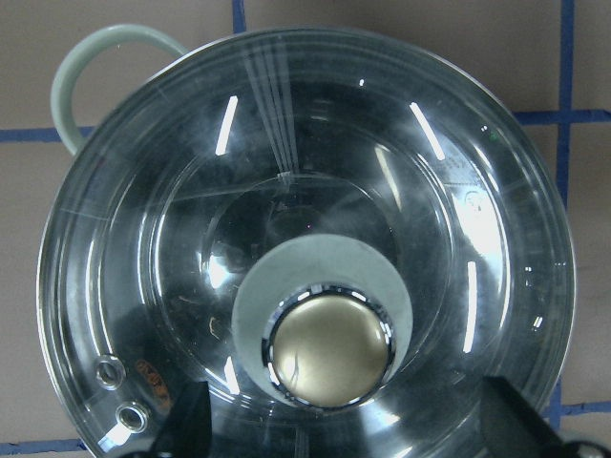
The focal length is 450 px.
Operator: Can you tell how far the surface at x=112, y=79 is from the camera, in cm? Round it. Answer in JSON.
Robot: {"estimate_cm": 30}
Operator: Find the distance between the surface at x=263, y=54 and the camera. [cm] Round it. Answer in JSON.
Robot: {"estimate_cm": 19}
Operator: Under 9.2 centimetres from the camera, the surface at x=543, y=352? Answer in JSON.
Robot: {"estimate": false}
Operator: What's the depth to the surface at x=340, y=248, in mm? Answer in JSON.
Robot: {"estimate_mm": 165}
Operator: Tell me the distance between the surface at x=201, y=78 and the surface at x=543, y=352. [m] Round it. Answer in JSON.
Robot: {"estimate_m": 0.20}
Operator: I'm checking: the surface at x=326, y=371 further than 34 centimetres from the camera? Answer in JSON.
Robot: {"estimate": false}
